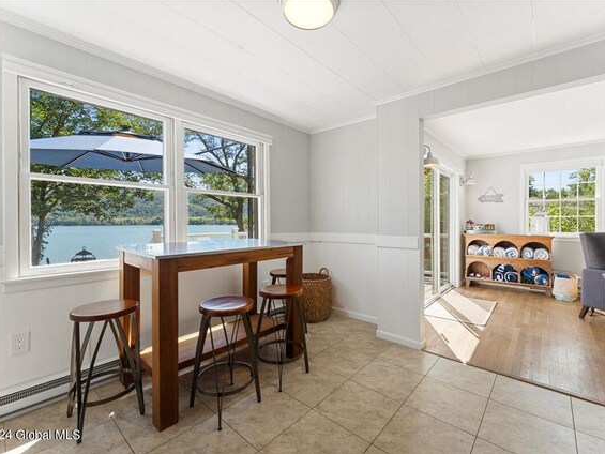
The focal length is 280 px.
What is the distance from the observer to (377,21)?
174 cm

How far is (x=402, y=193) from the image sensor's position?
2.74 metres

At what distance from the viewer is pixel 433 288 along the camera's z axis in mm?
4215

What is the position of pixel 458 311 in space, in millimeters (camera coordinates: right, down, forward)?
(2089, 1118, 3683)

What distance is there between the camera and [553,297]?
4.21m

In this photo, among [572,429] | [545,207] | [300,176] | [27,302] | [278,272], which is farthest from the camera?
[545,207]

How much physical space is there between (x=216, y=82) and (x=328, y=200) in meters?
1.88

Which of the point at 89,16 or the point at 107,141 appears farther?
the point at 107,141

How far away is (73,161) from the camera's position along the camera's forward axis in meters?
2.11

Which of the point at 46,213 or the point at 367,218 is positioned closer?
the point at 46,213

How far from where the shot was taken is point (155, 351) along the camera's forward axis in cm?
165

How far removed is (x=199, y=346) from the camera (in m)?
1.82

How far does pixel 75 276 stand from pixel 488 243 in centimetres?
571

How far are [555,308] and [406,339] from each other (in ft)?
8.61

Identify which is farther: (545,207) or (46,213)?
(545,207)

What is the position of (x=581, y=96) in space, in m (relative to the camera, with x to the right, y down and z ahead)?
(2.83, -1.32, 2.74)

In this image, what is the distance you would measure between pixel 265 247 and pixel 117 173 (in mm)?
1333

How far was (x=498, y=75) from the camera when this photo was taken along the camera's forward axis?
218 centimetres

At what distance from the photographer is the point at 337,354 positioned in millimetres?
2533

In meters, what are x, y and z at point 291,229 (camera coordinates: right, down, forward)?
(-0.13, 0.03, 3.69)

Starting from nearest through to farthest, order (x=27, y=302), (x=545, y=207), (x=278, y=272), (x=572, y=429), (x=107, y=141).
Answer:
(x=572, y=429) < (x=27, y=302) < (x=107, y=141) < (x=278, y=272) < (x=545, y=207)

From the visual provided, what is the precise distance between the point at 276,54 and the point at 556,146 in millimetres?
5049

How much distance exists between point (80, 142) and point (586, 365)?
4.30 m
